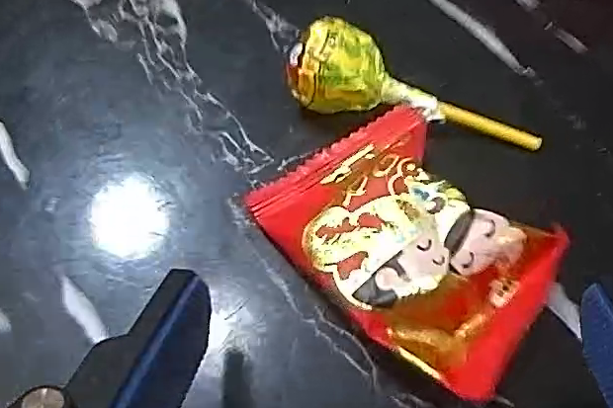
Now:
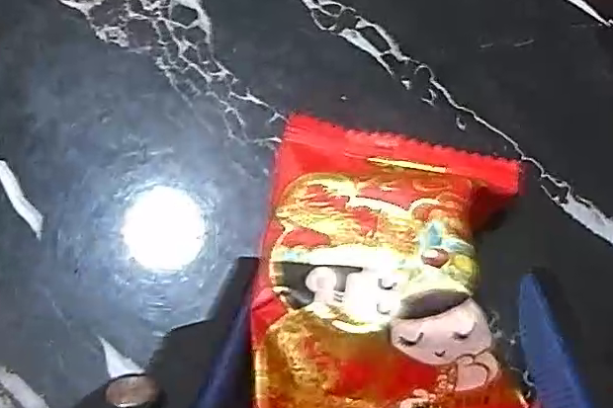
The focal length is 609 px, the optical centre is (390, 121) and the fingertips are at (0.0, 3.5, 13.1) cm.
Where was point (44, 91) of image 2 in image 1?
[42, 69]
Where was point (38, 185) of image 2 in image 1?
[28, 146]
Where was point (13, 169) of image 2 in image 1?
[8, 130]
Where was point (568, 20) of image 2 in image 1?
[486, 67]
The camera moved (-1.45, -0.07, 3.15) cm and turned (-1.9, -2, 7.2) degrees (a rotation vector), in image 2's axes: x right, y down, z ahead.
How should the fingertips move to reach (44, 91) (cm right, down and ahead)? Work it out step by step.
Match in image 1: (42, 69)
Lens distortion: too large to triangulate
Depth by eye ≈ 15.1 cm
Right of the camera ≈ -9.7 cm
Down from the camera ≈ -0.8 cm
Offset = (right, down, depth) - fingertips = (-9.7, -0.8, 15.1) - (0.0, 3.5, 13.1) = (-9.7, -4.3, 2.0) cm
Between the fingers? no
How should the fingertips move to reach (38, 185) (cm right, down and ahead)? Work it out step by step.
Match in image 1: (28, 146)
Lens distortion: too large to triangulate
Depth by eye ≈ 13.6 cm
Right of the camera ≈ -9.0 cm
Down from the camera ≈ 1.6 cm
Offset = (right, down, depth) - fingertips = (-9.0, 1.6, 13.6) - (0.0, 3.5, 13.1) = (-9.0, -1.9, 0.5) cm
Between the fingers? no
